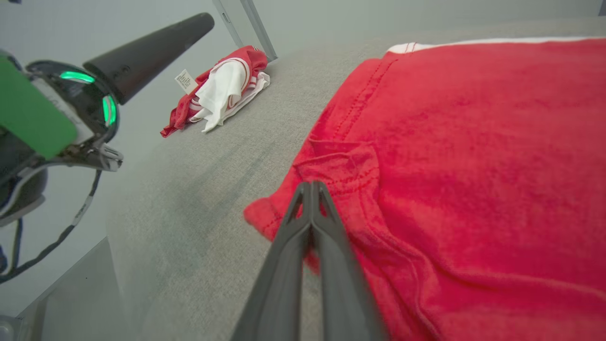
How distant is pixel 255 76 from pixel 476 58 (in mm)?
315

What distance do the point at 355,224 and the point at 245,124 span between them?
23.5 cm

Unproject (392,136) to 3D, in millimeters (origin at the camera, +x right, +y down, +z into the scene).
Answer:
(42, -15, 108)

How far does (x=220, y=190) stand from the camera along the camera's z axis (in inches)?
8.71

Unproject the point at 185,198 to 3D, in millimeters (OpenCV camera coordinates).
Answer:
(-122, 30, 243)

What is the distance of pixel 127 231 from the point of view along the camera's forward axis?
0.258m

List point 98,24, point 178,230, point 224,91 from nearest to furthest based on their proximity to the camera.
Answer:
point 178,230 < point 224,91 < point 98,24

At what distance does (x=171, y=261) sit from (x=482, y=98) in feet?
0.771

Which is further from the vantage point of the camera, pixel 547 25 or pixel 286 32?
pixel 286 32

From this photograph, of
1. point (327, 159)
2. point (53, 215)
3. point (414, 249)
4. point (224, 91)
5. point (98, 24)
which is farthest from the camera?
point (53, 215)

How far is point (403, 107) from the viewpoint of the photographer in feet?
0.368

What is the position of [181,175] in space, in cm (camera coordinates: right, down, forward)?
(-14.5, 0.7, 27.8)

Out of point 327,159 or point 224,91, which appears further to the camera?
point 224,91

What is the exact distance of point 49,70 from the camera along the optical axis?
0.331 ft

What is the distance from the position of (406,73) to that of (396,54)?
3.3cm

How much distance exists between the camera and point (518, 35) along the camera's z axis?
0.220m

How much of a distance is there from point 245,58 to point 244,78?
2.06 inches

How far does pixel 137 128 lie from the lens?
77.6 cm

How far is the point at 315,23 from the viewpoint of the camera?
786 mm

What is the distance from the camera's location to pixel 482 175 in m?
0.093

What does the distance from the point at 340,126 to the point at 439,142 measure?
0.047 metres

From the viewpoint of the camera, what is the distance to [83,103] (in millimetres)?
112

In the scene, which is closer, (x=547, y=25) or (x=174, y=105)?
(x=547, y=25)
